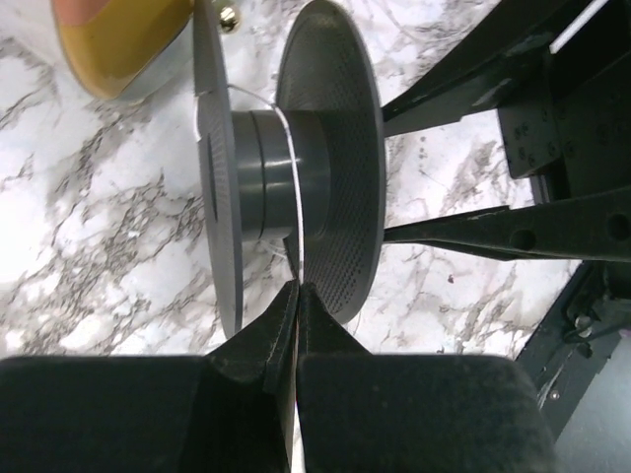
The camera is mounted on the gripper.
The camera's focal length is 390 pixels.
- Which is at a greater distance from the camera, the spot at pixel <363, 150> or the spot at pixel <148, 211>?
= spot at pixel <148, 211>
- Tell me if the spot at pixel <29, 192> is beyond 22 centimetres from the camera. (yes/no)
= yes
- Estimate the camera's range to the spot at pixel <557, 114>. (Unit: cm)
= 15.1
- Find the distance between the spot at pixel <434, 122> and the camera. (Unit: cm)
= 19.7
